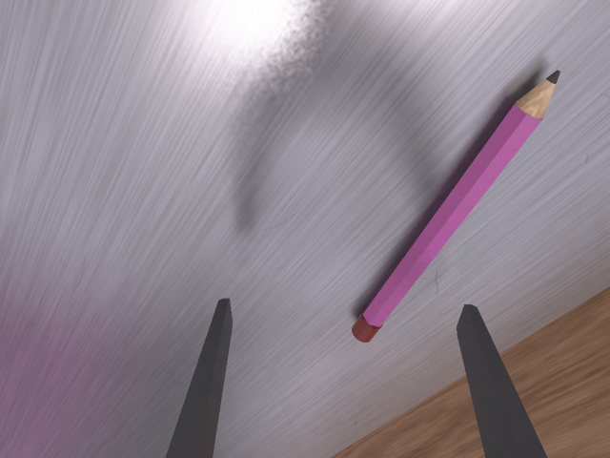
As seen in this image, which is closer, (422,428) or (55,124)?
(55,124)

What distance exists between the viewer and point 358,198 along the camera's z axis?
4.78 inches

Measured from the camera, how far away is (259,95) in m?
0.104

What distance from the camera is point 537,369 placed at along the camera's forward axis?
1.114ft

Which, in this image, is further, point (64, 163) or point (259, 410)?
point (259, 410)

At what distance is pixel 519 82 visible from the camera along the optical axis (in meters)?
0.100

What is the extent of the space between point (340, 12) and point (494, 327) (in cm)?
11.1

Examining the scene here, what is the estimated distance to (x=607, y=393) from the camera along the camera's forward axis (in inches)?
11.46

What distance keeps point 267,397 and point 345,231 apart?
0.301ft

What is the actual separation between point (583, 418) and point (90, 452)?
285 mm

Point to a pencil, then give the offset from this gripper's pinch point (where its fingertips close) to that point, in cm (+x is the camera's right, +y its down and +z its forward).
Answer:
(458, 204), offset (2.6, -2.8, -1.2)

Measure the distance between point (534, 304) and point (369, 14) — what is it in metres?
0.103

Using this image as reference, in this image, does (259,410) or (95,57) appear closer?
(95,57)

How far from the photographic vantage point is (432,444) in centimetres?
39.3

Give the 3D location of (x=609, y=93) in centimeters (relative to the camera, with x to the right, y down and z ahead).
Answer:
(6.5, -2.9, 10.1)

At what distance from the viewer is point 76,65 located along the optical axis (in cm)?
10.0

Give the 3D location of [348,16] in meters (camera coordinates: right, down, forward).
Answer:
(0.008, -0.041, 0.092)

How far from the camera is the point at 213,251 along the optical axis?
13.5 cm
